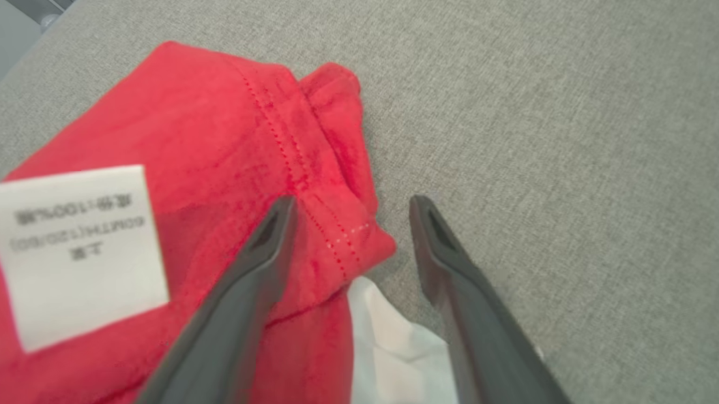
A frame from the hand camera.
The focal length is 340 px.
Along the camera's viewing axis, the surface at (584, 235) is 14.0 cm out.
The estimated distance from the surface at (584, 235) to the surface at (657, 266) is 3.2 cm.
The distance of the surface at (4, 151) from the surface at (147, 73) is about 16.5 cm.
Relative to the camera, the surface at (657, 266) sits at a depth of 13.9 cm.
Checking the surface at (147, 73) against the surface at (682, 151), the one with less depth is the surface at (147, 73).
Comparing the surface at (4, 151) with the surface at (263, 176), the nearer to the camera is the surface at (263, 176).
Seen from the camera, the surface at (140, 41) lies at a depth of 19.1 cm.
